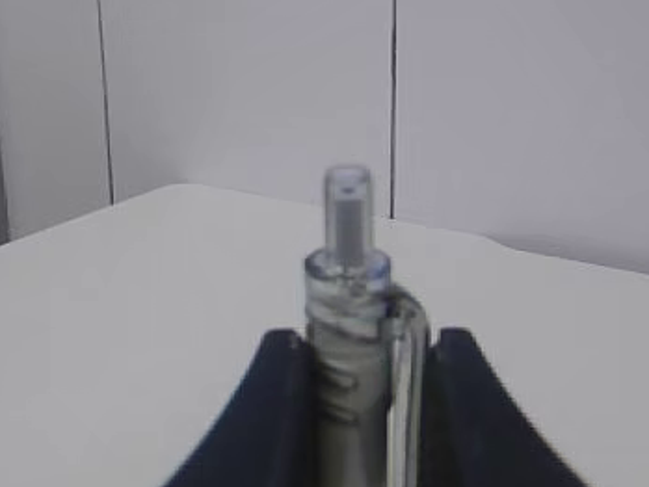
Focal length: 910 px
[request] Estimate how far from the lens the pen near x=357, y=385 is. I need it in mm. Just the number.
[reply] 112
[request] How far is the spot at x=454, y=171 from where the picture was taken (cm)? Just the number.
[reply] 95.3
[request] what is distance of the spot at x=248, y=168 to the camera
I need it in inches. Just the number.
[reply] 42.9
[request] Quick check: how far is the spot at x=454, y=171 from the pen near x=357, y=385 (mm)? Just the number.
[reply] 856
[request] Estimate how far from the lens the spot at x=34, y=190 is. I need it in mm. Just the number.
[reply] 1287
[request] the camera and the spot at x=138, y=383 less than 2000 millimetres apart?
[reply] yes
